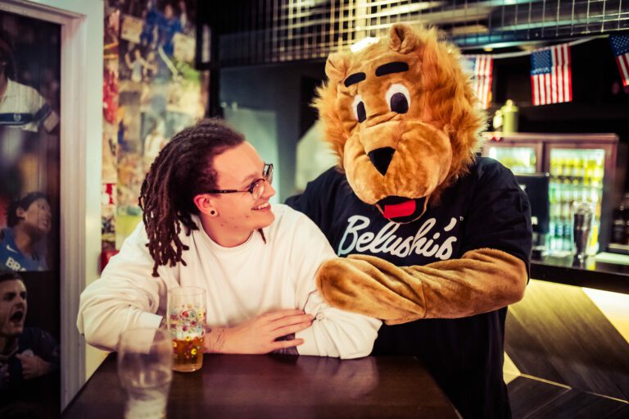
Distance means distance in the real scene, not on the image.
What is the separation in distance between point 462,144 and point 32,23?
2348 mm

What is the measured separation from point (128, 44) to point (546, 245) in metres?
2.98

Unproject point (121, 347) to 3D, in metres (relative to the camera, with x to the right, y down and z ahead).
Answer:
(-0.43, 0.30, 1.20)

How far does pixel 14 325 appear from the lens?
2.79 m

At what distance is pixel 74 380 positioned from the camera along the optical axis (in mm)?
3021

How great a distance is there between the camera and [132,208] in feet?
10.9

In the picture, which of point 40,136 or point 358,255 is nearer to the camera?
point 358,255

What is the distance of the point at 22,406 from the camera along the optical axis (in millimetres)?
2873

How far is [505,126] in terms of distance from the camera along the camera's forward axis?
5.07 metres

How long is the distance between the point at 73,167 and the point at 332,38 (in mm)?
1726

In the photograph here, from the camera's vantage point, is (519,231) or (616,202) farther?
(616,202)

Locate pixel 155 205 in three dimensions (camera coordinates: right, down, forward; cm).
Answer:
(-50, -1, 169)

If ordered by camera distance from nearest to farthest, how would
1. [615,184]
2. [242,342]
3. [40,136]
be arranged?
[242,342]
[40,136]
[615,184]

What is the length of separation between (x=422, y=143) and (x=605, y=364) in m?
1.71

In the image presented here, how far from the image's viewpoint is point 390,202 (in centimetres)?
167

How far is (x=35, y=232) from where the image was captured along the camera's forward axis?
2.90m

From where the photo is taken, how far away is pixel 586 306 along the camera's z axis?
2.64 metres

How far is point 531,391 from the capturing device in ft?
8.96

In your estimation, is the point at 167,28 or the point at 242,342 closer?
the point at 242,342

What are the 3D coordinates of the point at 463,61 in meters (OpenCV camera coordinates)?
(0.48, -0.48, 1.76)

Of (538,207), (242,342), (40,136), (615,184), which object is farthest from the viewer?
(615,184)

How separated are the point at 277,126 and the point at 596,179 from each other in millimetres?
3027

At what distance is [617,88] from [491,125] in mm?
1051
